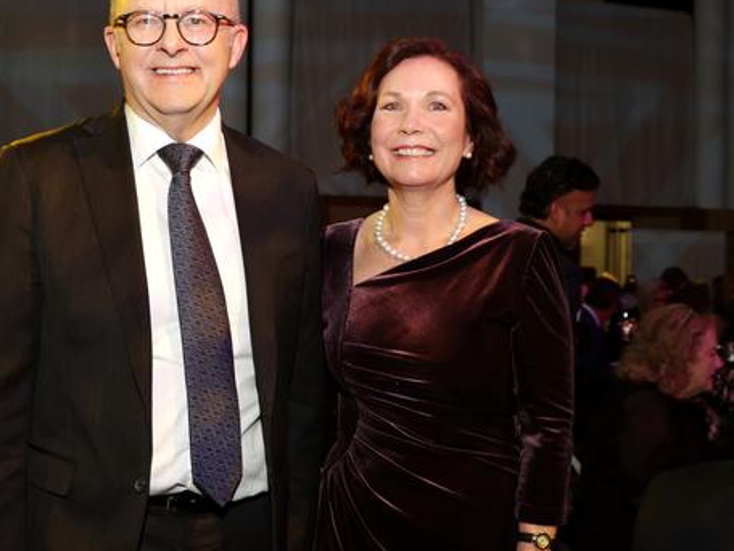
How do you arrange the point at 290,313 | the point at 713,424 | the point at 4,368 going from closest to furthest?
the point at 4,368, the point at 290,313, the point at 713,424

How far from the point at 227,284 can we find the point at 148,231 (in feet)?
0.45

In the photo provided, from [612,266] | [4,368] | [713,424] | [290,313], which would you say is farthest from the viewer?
[612,266]

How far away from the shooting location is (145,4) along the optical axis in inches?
58.0

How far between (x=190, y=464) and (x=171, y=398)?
94 millimetres

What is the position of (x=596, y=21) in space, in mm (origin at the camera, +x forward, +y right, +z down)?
(12117, 2616, -2898)

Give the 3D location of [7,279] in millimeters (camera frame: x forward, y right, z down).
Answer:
(1324, -462, 5)

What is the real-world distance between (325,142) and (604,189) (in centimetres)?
350

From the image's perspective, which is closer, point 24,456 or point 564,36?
point 24,456

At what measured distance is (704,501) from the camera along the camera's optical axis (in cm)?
160

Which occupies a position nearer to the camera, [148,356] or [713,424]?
[148,356]

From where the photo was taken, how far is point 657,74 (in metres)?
12.3

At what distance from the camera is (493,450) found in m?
1.83

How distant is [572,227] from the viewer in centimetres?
361

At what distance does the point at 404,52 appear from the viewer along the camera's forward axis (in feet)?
6.26

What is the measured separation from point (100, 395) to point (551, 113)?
33.1 feet

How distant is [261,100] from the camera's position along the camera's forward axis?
9.70 metres

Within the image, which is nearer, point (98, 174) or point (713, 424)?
point (98, 174)

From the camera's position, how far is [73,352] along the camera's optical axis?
1374mm

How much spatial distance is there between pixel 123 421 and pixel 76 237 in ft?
0.82

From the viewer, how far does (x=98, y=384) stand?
137cm

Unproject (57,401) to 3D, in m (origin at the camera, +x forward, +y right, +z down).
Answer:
(1.38, -0.41, 0.17)

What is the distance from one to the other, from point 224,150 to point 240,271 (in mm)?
203
